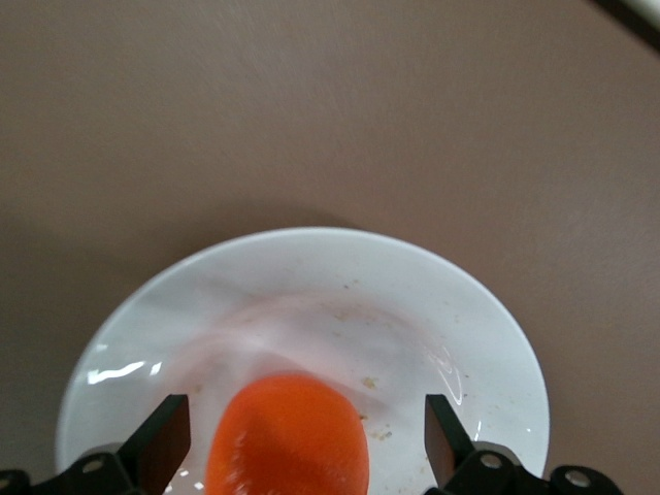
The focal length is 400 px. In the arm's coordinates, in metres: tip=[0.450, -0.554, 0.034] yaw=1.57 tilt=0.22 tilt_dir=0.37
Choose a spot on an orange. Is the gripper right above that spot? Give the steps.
Orange: at (289, 438)
Spot straight below the gripper: (306, 351)
Error right in the image ≈ -0.008 m
Error up in the image ≈ -0.015 m
Image right, in the arm's axes = (cos(yaw), sin(yaw)) = (cos(1.57), sin(1.57)) = (0.001, 1.000)
Image up, in the arm's axes = (-sin(yaw), cos(yaw)) = (-1.000, 0.001)
Move = error right × image right + error up × image up = -0.008 × (0.001, 1.000) + (-0.015) × (-1.000, 0.001) = (0.015, -0.008) m
New position = tip + move = (0.450, -0.554) + (0.015, -0.008) = (0.465, -0.562) m
Distance to move = √(0.015² + (-0.008)²) = 0.017 m
Lined up (within 0.02 m)? 0.017 < 0.02, so yes
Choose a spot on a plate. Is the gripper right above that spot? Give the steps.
Plate: at (309, 278)
Spot straight below the gripper: (306, 351)
Error right in the image ≈ 0.003 m
Error up in the image ≈ 0.043 m
Image right, in the arm's axes = (cos(yaw), sin(yaw)) = (cos(1.57), sin(1.57)) = (0.001, 1.000)
Image up, in the arm's axes = (-sin(yaw), cos(yaw)) = (-1.000, 0.001)
Move = error right × image right + error up × image up = 0.003 × (0.001, 1.000) + 0.043 × (-1.000, 0.001) = (-0.043, 0.003) m
New position = tip + move = (0.450, -0.554) + (-0.043, 0.003) = (0.407, -0.551) m
Distance to move = √((-0.043)² + 0.003²) = 0.043 m
Lined up (within 0.02 m)? 0.043 ≥ 0.02, so no
